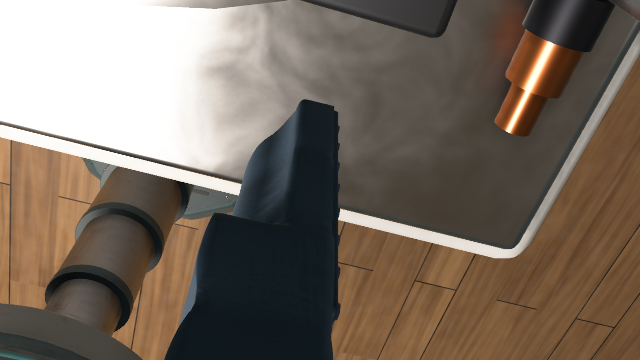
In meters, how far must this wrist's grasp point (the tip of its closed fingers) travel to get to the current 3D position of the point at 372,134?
0.277

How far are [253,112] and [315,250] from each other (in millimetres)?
334

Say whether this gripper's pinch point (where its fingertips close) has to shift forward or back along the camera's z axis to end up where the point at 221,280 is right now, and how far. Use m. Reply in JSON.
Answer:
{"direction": "back", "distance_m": 0.069}

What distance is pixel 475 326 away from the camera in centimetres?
188.5

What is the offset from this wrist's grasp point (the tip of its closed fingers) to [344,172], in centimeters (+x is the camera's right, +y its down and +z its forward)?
(1.7, -0.2, 29.0)

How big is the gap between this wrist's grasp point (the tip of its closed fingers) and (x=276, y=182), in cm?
3.7

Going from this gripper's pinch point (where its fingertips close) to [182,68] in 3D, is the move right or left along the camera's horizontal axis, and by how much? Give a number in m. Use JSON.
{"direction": "left", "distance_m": 0.092}

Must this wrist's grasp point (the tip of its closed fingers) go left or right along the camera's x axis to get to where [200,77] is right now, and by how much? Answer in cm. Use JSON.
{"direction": "left", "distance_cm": 8.1}

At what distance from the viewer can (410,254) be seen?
5.726ft

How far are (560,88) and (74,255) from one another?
0.742 m

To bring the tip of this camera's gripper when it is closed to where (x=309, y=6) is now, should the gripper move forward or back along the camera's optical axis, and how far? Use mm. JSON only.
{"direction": "forward", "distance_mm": 228}

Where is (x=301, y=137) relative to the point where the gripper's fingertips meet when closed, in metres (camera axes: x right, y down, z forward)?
(-0.005, -0.005, -0.026)

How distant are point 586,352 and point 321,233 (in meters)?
2.092

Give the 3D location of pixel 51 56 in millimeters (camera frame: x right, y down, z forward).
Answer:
(-177, -81, 400)

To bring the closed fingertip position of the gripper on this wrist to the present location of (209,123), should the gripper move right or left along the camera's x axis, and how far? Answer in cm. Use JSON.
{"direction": "left", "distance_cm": 7.8}

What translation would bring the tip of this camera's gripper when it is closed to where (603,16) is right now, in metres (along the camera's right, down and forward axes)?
(0.153, -0.085, 0.179)

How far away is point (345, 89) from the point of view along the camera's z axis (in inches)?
16.02

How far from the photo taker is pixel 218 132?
426mm

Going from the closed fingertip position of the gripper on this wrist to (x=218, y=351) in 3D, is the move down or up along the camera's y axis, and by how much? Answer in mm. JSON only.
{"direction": "down", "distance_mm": 24}

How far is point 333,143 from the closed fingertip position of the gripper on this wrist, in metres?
0.025
